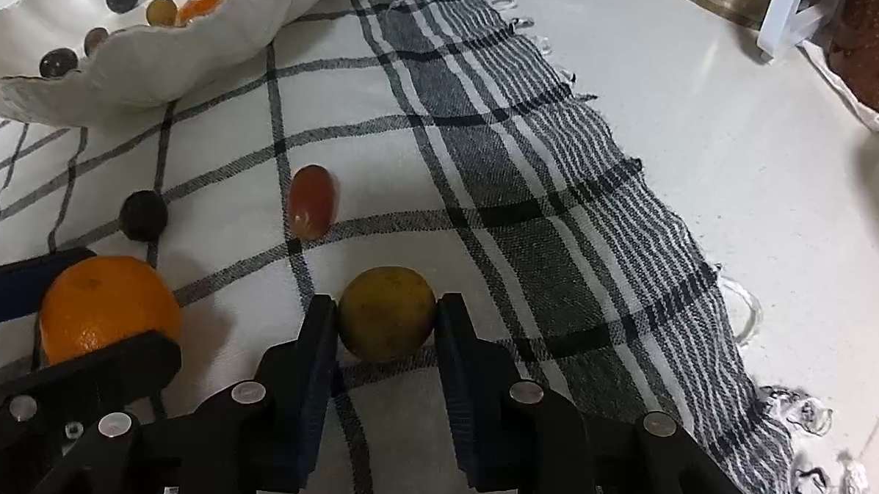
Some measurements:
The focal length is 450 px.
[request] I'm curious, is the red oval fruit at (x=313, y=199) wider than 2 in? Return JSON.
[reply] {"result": false}
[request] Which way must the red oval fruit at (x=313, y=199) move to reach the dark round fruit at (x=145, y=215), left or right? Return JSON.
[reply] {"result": "left"}
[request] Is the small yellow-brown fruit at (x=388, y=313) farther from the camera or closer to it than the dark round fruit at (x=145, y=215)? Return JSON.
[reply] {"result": "closer"}
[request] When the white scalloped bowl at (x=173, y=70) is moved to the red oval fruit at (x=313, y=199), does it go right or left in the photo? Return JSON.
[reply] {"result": "right"}
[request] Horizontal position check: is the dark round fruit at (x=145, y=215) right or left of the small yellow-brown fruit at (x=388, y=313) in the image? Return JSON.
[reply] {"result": "left"}
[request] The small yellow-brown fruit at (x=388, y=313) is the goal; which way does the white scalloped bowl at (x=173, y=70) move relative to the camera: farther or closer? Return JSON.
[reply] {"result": "closer"}
